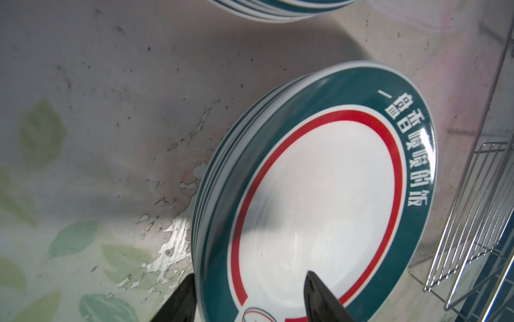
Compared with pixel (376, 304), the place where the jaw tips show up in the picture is higher.
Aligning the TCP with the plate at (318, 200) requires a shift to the right.
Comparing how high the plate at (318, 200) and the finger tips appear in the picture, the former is higher.
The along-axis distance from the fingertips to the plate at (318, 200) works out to 4.6 cm.
